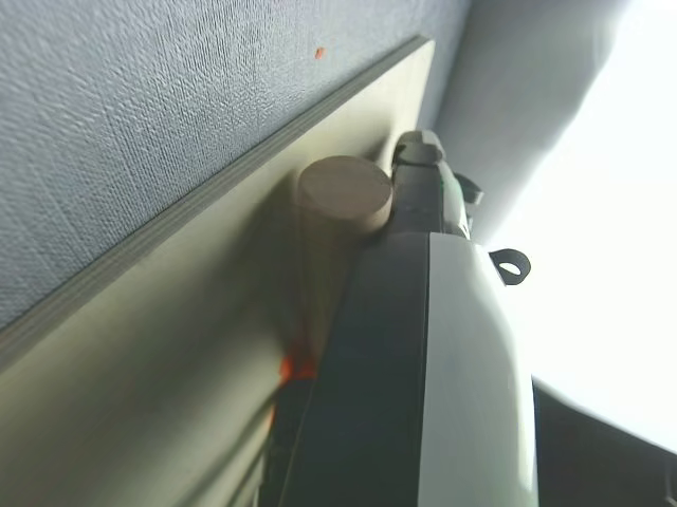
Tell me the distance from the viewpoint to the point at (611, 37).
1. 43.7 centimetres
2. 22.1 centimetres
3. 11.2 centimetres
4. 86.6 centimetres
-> 2
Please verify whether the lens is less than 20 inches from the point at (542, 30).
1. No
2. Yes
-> 2
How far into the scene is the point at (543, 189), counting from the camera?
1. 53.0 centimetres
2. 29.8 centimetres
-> 2
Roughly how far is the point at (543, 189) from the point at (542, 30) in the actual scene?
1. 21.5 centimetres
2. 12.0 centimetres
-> 2
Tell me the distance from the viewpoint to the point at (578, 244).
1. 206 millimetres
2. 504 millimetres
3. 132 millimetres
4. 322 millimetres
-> 4
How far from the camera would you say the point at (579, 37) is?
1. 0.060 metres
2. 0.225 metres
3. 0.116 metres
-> 2
